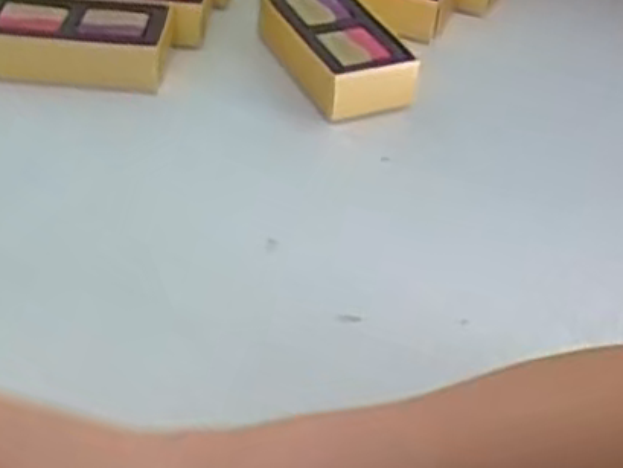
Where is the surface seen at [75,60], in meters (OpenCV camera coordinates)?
(-0.134, -0.099, 0.552)

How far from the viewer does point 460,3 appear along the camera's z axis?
0.666 m

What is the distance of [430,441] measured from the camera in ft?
0.893

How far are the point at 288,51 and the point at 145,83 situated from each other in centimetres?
8.8

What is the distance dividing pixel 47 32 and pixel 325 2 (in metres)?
0.169

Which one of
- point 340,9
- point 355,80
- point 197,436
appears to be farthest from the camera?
point 340,9

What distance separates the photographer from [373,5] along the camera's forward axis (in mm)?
618

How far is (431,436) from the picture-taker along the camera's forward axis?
274 mm

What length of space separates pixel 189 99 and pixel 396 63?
0.121m

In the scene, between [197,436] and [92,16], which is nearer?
[197,436]

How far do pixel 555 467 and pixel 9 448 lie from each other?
16.0 cm

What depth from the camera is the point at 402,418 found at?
27.6cm

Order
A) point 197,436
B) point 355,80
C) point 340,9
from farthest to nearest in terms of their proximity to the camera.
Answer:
point 340,9 > point 355,80 > point 197,436

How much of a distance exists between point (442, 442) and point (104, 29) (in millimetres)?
369

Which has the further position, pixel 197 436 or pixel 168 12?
pixel 168 12

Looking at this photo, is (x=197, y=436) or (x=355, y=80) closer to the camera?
(x=197, y=436)

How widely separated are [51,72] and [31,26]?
2.9 cm

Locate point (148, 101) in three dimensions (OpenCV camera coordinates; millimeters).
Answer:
(-95, -77, 567)

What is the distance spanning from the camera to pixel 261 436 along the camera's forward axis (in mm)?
245

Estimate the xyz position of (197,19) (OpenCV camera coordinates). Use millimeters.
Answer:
(-69, -131, 593)

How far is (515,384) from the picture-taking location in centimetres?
31.0

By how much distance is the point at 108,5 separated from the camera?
1.911 ft

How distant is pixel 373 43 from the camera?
0.567m
